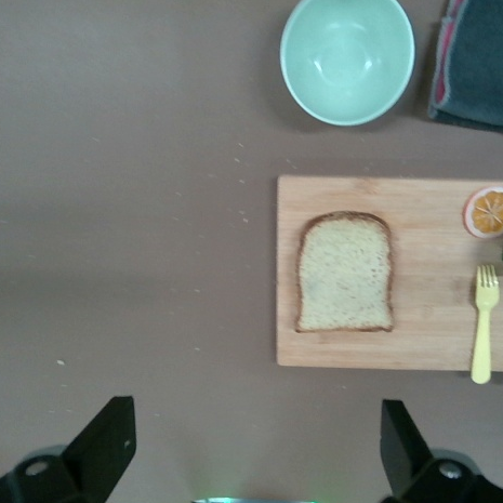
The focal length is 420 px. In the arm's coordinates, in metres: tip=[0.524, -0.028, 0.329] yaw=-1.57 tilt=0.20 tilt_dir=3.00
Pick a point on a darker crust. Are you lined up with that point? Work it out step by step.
Darker crust: pixel (343, 214)
Going straight down, the gripper lands at: (284, 220)
Gap right in the picture ≈ 0.065 m
Gap up in the picture ≈ 0.009 m
Picture right, in the arm's axes = (cos(yaw), sin(yaw)) = (cos(-1.57), sin(-1.57)) = (0.001, -1.000)
Picture up, in the arm's axes = (-sin(yaw), cos(yaw)) = (1.000, 0.001)
Move = gap right × picture right + gap up × picture up = 0.065 × (0.001, -1.000) + 0.009 × (1.000, 0.001) = (0.009, -0.065) m
Target = tip + move = (0.524, -0.028) + (0.009, -0.065) = (0.533, -0.093) m
Distance to move = √(0.009² + (-0.065)²) = 0.066 m
Lined up (within 0.02 m)? 0.066 ≥ 0.02, so no
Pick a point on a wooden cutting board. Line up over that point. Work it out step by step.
Wooden cutting board: pixel (436, 255)
Going straight down, the gripper lands at: (284, 220)
Gap right in the picture ≈ 0.173 m
Gap up in the picture ≈ -0.041 m
Picture right, in the arm's axes = (cos(yaw), sin(yaw)) = (cos(-1.57), sin(-1.57)) = (0.001, -1.000)
Picture up, in the arm's axes = (-sin(yaw), cos(yaw)) = (1.000, 0.001)
Move = gap right × picture right + gap up × picture up = 0.173 × (0.001, -1.000) + (-0.041) × (1.000, 0.001) = (-0.041, -0.173) m
Target = tip + move = (0.524, -0.028) + (-0.041, -0.173) = (0.483, -0.201) m
Distance to move = √((-0.041)² + (-0.173)²) = 0.178 m
Lined up before the move (within 0.02 m)? 0.178 ≥ 0.02, so no
